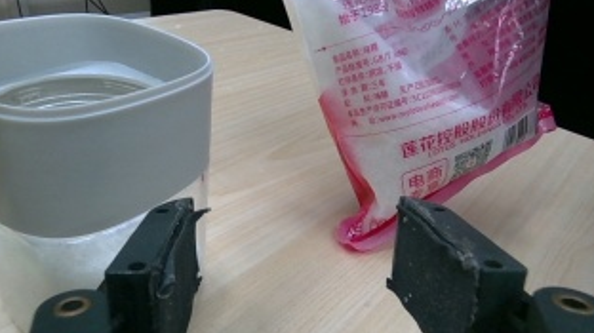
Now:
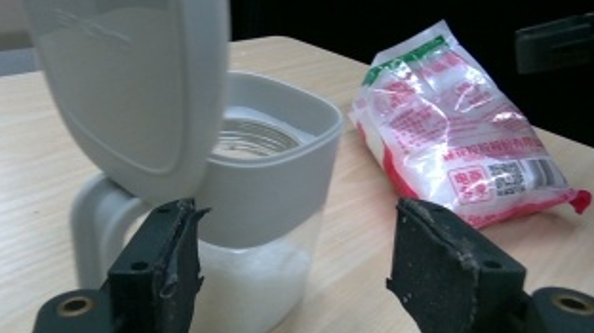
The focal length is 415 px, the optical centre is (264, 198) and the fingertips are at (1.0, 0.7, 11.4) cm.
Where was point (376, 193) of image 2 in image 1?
[301, 171]
